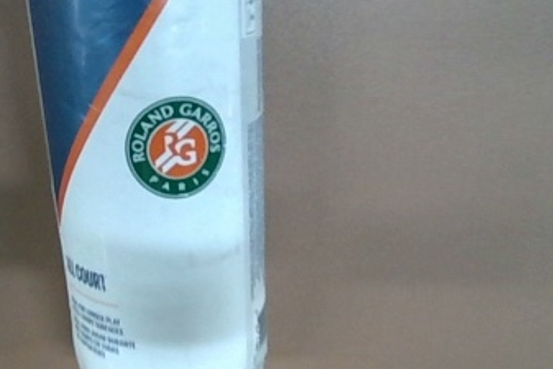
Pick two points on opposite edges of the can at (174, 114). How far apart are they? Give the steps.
Real span ~ 6.7 cm
Edges: (45, 116), (261, 114)
Apparent span = sqrt((261 - 45)**2 + (116 - 114)**2) = 216 px
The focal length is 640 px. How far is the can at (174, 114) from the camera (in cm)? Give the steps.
Depth = focal length * real span / apparent span = 640 * 6.7 / 216 = 19.9 cm
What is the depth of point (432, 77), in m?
0.252
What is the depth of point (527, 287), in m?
0.291
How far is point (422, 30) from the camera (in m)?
0.245
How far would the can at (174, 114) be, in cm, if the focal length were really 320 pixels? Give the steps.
Depth = focal length * real span / apparent span = 320 * 6.7 / 216 = 9.9 cm
